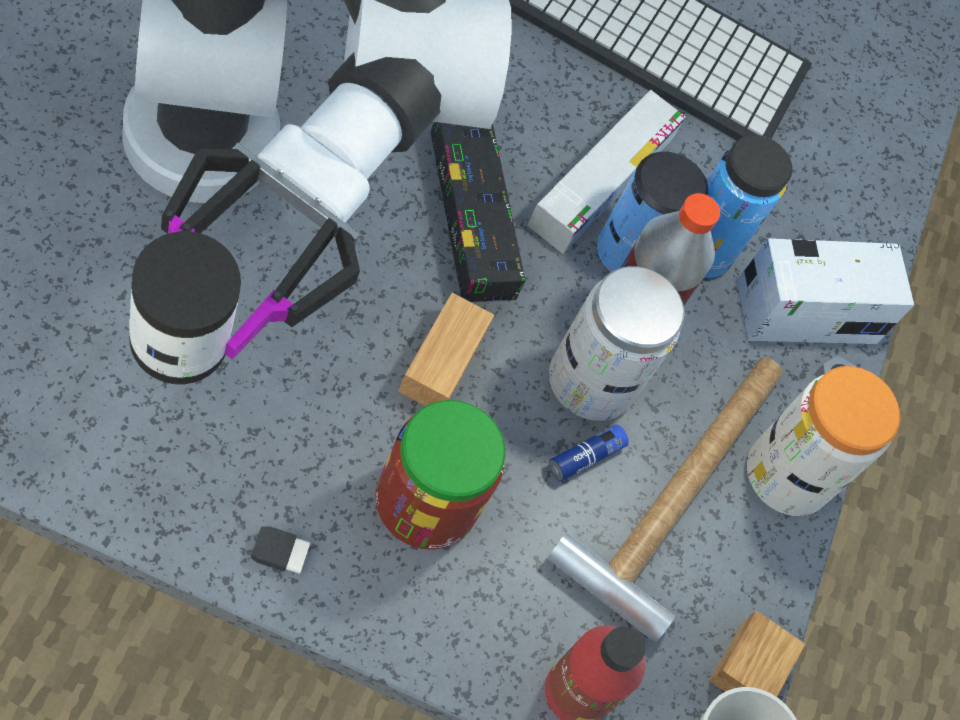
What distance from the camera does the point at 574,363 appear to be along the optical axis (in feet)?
4.182

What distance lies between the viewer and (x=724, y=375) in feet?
4.536

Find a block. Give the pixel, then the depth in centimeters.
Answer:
(446, 351), 129.3 centimeters

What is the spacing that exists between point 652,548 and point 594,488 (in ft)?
0.245

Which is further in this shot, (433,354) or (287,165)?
(433,354)

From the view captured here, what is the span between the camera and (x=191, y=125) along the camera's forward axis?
1.287 meters

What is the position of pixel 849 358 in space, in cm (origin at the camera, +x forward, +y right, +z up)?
(142.1, 34.1, 0.1)

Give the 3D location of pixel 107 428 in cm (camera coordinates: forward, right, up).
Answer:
(122.9, -29.7, -5.5)

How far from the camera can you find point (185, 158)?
1318 mm

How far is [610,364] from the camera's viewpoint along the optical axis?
1239 mm

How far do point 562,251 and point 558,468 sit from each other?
0.222m

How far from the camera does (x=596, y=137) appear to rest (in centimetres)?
147.3

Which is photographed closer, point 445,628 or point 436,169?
point 445,628

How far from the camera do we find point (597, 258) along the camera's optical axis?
4.624ft

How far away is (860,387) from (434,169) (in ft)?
1.434

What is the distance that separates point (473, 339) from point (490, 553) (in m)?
0.182

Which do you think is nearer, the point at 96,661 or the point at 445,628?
the point at 445,628

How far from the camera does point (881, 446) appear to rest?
121.5cm
